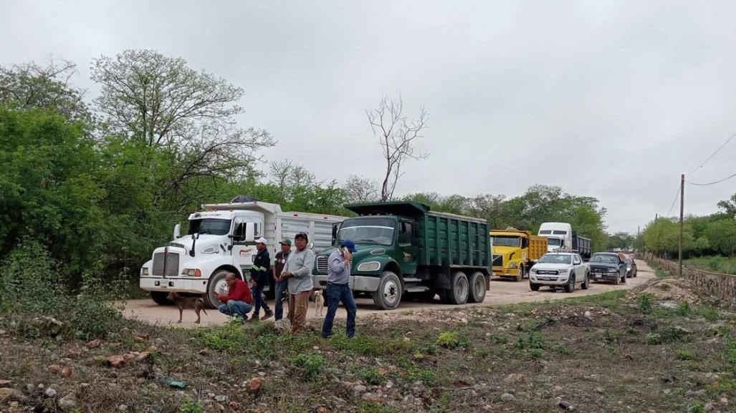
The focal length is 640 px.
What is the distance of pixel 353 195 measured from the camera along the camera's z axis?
53094 millimetres

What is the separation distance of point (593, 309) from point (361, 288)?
630 centimetres

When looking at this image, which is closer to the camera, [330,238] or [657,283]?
[330,238]

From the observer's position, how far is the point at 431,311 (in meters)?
15.2

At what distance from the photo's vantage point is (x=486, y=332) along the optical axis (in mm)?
12195

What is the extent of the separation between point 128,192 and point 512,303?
1194 cm

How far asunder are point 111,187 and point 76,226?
2239 mm

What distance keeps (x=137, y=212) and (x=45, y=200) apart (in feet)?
12.0

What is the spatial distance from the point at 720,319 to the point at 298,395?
12984mm

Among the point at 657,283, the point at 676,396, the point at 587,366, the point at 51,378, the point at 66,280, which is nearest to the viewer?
the point at 51,378

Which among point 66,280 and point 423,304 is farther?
point 423,304

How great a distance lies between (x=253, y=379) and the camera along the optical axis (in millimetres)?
6809

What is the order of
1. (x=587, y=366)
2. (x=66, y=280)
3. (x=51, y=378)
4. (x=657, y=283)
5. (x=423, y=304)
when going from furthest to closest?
(x=657, y=283) > (x=423, y=304) > (x=66, y=280) > (x=587, y=366) > (x=51, y=378)

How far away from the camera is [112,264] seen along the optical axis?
771 inches

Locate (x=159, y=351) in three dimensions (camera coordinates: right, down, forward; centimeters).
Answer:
(-245, 171, 752)

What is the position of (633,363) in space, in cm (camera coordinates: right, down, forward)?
(385, 228, 926)

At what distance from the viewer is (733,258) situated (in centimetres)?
5947

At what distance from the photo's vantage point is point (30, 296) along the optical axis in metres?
9.38

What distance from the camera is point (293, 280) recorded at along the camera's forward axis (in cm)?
1027

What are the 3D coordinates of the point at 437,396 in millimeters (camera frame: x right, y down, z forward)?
(784, 2143, 7219)

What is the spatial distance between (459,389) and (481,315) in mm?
7869

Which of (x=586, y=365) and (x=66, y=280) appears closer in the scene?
(x=586, y=365)

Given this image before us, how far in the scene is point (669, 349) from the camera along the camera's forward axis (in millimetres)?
10531
